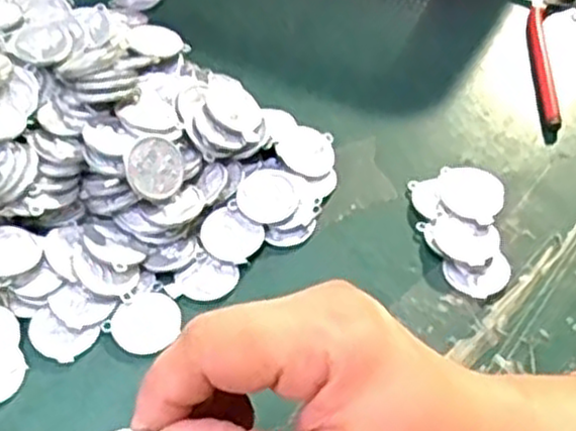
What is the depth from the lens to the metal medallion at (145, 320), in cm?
34.1
